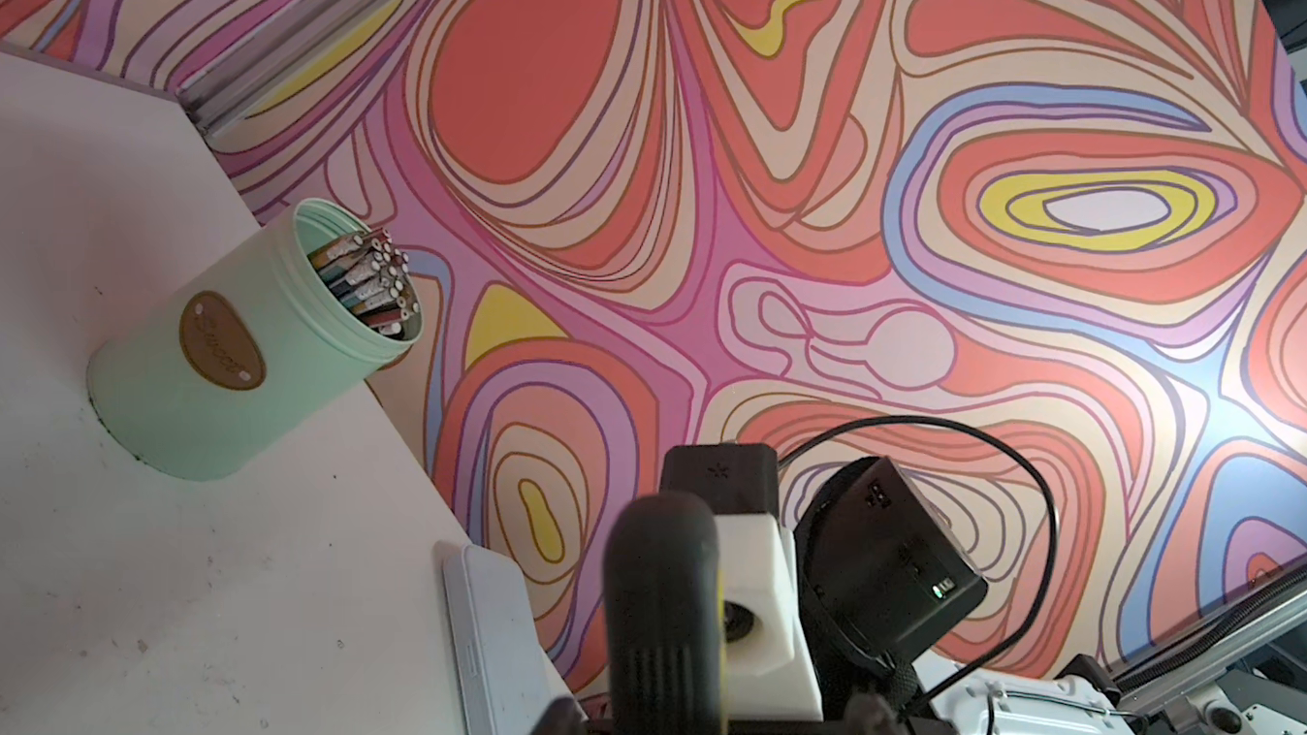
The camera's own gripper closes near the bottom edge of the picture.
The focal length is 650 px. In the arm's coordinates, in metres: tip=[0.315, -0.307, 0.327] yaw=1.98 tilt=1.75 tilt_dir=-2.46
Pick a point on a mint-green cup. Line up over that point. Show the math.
Mint-green cup: at (248, 349)
Going straight down, the gripper lands: below the picture
Gap right in the picture ≈ -0.164 m
Gap up in the picture ≈ 0.284 m
Picture right, in the arm's axes = (cos(yaw), sin(yaw)) = (cos(1.98), sin(1.98)) = (-0.398, 0.917)
Picture up, in the arm's axes = (-sin(yaw), cos(yaw)) = (-0.917, -0.398)
Move = gap right × picture right + gap up × picture up = -0.164 × (-0.398, 0.917) + 0.284 × (-0.917, -0.398) = (-0.195, -0.263) m
Goal = tip + move = (0.315, -0.307) + (-0.195, -0.263) = (0.120, -0.570) m
Length of the move = √((-0.195)² + (-0.263)²) = 0.327 m
Lined up already (within 0.02 m)? 0.327 ≥ 0.02, so no
